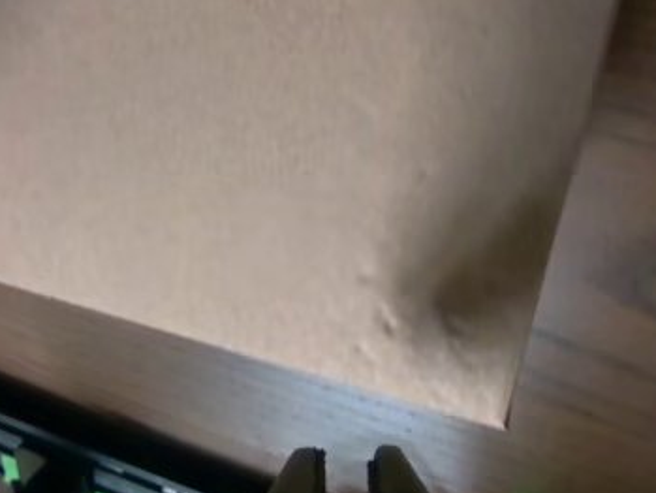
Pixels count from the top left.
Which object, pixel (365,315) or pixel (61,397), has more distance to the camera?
Pixel (61,397).
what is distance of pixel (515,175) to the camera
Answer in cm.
10.1 cm.
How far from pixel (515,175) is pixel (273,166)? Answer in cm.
4.3 cm.
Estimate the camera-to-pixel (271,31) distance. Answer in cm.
10.5 cm.
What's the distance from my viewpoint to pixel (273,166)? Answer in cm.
11.2 cm.
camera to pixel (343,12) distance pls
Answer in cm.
10.1 cm.
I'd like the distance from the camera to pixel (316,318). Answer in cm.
11.8 cm.
